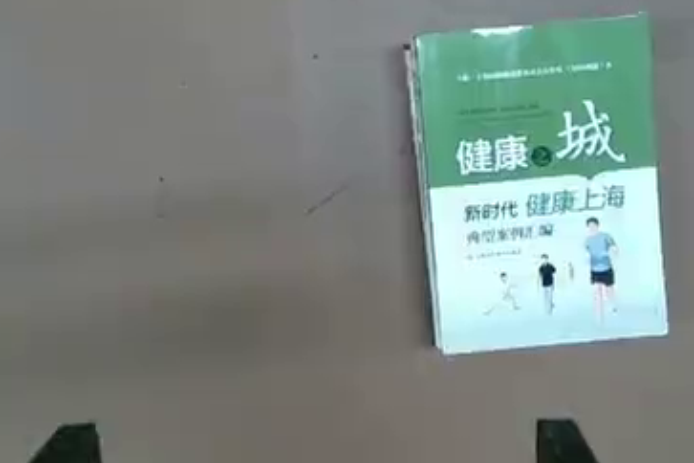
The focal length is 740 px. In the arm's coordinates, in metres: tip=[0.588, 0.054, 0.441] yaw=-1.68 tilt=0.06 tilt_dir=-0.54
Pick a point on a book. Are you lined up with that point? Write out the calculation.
Book: pixel (536, 129)
Spot straight below the gripper: (343, 202)
Gap right in the image ≈ 0.143 m
Gap up in the image ≈ 0.057 m
Image right, in the arm's axes = (cos(yaw), sin(yaw)) = (cos(-1.68), sin(-1.68)) = (-0.109, -0.994)
Image up, in the arm's axes = (-sin(yaw), cos(yaw)) = (0.994, -0.109)
Move = gap right * image right + gap up * image up = 0.143 * (-0.109, -0.994) + 0.057 * (0.994, -0.109) = (0.041, -0.148) m
Target = tip + move = (0.588, 0.054) + (0.041, -0.148) = (0.629, -0.094) m
Length of the move = sqrt(0.041^2 + (-0.148)^2) = 0.154 m
Lined up (within 0.02 m)? 0.154 >= 0.02, so no
